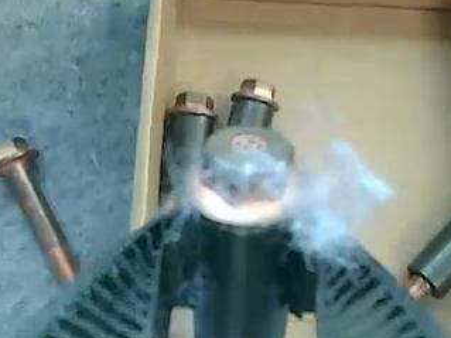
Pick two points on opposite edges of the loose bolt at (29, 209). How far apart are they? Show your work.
True size ≈ 5.3 cm
Endpoints: (5, 142), (51, 270)
Apparent size = √((51 − 5)² + (270 − 142)²) = 136 px
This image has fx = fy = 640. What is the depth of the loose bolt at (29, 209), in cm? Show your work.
Distance = focal length × true size / apparent size = 640 × 5.3 / 136 = 24.9 cm
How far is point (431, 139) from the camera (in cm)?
28.3
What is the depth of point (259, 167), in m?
0.103
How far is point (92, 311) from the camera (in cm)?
9.3
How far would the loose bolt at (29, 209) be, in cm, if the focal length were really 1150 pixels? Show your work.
Distance = focal length × true size / apparent size = 1150 × 5.3 / 136 = 44.8 cm
